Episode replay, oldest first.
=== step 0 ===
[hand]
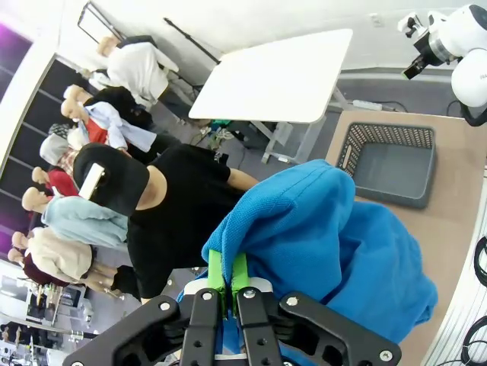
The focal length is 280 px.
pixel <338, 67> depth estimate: 1.12 metres
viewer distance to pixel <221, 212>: 0.98 metres
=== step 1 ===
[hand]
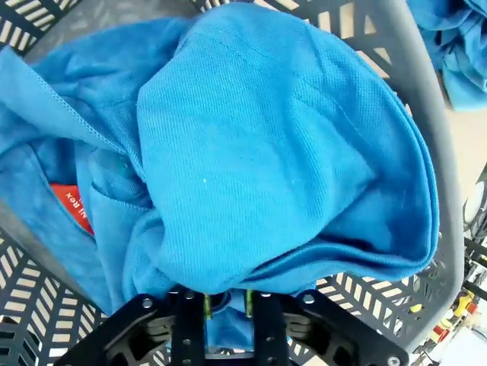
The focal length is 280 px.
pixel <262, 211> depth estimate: 0.09 metres
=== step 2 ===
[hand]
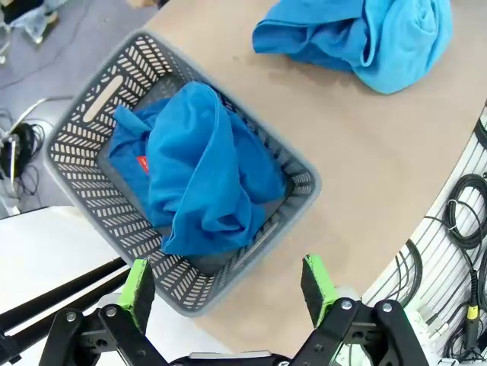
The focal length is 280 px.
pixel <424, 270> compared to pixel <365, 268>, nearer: pixel <365, 268>
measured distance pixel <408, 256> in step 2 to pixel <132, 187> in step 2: 0.57 metres
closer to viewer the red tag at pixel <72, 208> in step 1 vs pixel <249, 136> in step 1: pixel <249, 136> in step 1
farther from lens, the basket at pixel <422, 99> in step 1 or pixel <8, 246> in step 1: pixel <8, 246> in step 1
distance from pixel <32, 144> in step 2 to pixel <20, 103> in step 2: 0.36 metres
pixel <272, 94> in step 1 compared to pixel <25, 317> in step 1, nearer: pixel <272, 94> in step 1
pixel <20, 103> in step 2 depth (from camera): 1.39 metres
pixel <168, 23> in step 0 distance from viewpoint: 2.42 metres
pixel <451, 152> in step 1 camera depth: 0.08 metres
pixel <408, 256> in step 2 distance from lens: 0.52 metres
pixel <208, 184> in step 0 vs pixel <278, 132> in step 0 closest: pixel <208, 184> in step 0
